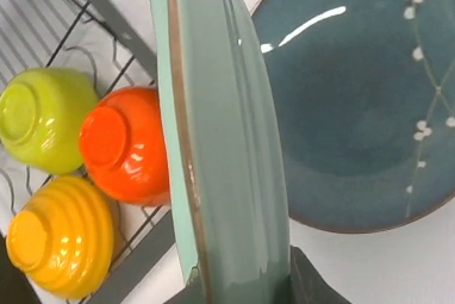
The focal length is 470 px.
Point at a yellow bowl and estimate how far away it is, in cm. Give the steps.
Position in the image: (43, 106)
Edges: (32, 164), (56, 68)
Size in pixels = √((56 - 32)² + (164 - 68)²) = 99 px
Actual size ≈ 9.6 cm
Distance from the camera = focal length × actual size / size in pixels = 470 × 9.6 / 99 = 45.6 cm
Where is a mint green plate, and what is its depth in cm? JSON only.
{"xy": [218, 113], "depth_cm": 8.2}
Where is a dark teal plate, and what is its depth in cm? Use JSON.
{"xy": [385, 38], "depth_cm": 34.6}
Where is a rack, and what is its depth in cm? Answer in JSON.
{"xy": [14, 6], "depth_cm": 55.0}
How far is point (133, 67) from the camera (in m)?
0.453
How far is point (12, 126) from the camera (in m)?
0.449
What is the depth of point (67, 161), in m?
0.457
